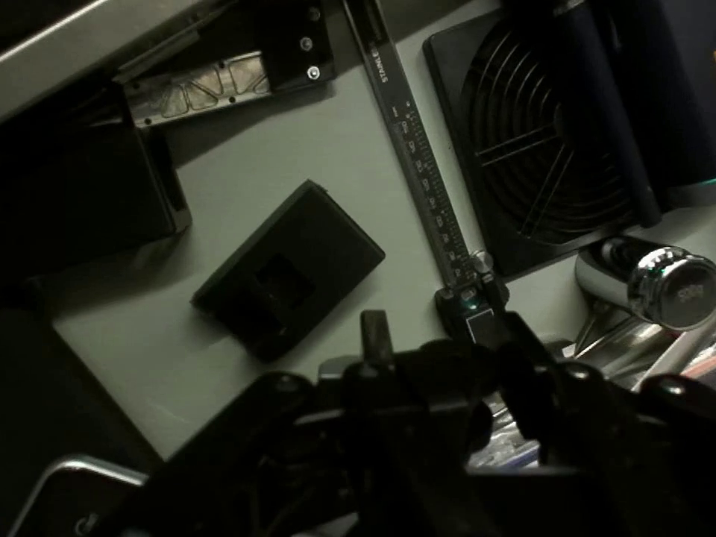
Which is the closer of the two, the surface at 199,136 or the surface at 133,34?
the surface at 133,34
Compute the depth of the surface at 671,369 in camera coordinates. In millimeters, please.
286mm
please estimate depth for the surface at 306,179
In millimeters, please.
276mm
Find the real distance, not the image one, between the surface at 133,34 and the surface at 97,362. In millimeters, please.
172mm
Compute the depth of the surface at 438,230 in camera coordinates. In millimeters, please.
288mm
